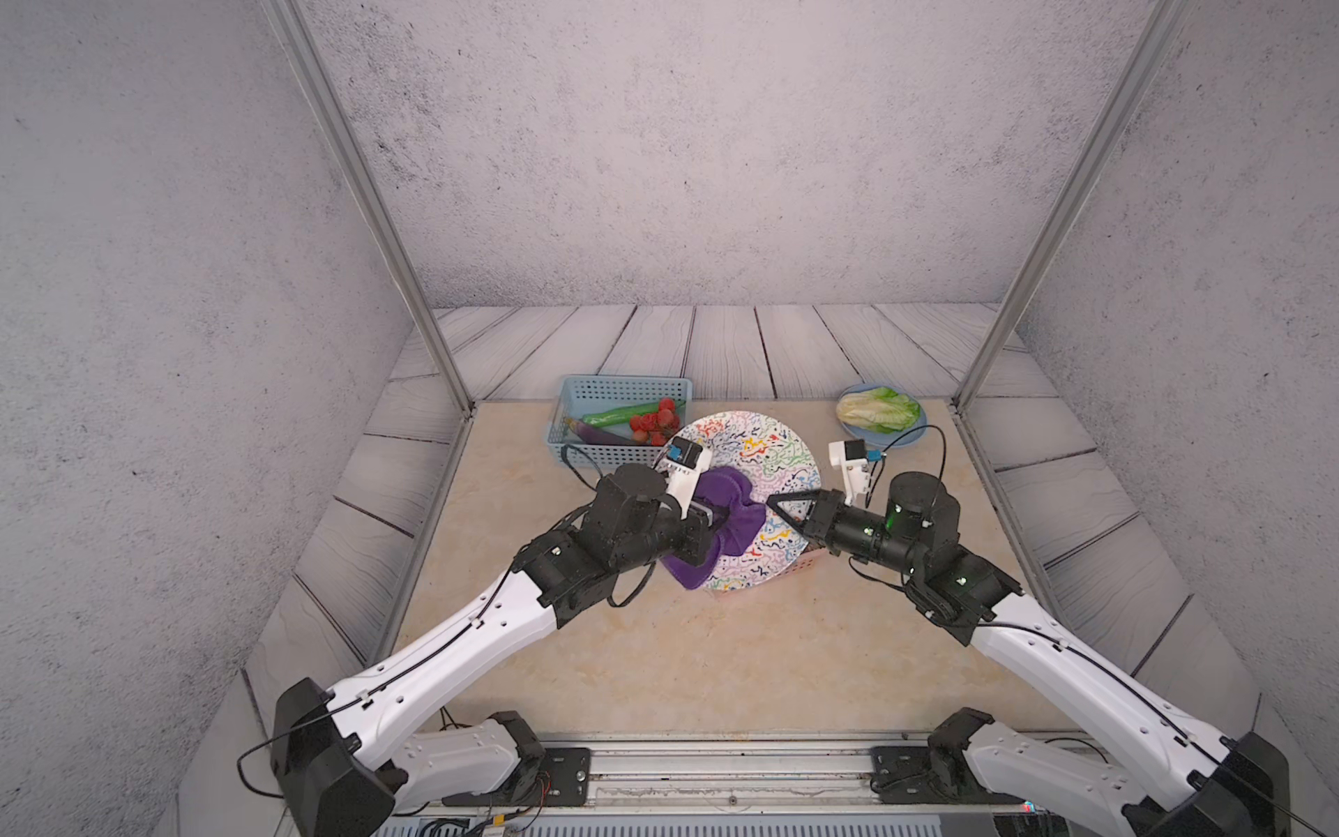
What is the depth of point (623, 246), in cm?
99.1
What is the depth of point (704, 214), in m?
0.94
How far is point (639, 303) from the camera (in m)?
1.08
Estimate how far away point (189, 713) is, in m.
0.58
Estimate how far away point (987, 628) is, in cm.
50.9
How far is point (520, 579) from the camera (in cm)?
49.9
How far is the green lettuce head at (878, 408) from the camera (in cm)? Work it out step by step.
Edges: (838, 398), (917, 418)
True size ≈ 17.7 cm
Apparent size = √((917 − 838)² + (418 − 398)²) = 81 px
Focal length ≈ 530 px
Depth = focal length × true size ÷ apparent size = 530 × 17.7 ÷ 81 = 115.8 cm
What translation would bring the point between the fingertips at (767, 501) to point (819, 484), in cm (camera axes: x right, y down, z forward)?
6.6, -2.4, -1.6
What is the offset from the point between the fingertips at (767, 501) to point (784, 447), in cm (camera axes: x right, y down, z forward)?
2.8, -7.2, 2.4
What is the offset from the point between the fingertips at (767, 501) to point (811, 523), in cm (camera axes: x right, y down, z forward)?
3.9, 1.7, -8.2
